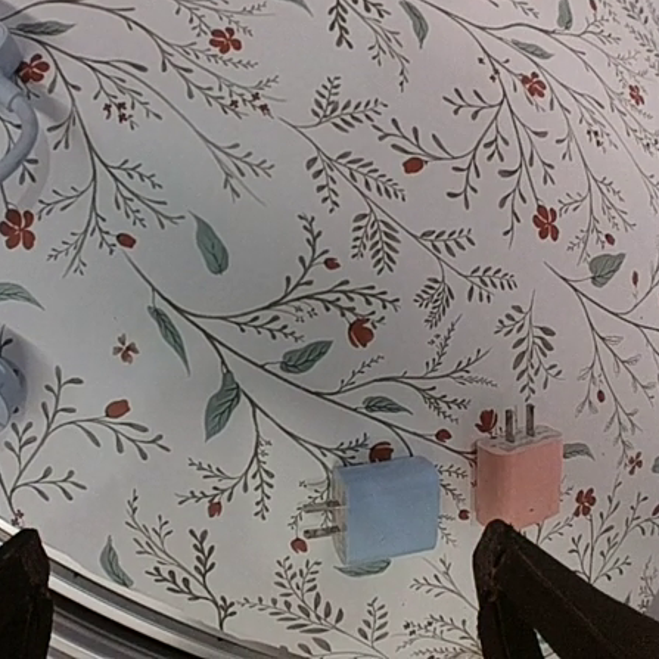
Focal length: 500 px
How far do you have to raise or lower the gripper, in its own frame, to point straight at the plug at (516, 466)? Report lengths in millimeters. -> 63 millimeters down
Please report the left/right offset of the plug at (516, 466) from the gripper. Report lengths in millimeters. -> 116 millimeters to the right
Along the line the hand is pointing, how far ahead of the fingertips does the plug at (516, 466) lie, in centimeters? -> 8.5 centimeters
